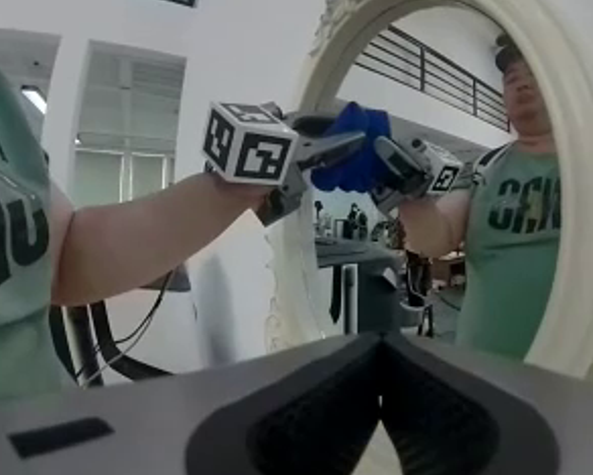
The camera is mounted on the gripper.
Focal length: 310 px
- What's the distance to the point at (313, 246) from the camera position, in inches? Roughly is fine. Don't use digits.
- Twenty-three inches.
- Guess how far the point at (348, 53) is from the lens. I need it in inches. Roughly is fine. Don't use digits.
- Seventeen inches.
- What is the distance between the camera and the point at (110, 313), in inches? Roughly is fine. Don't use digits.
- Thirty-one inches.
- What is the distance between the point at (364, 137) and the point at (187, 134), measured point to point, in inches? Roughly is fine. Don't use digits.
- Sixty-four inches.
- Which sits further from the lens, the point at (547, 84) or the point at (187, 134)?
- The point at (187, 134).
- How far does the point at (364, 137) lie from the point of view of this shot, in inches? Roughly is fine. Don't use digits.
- Fifteen inches.
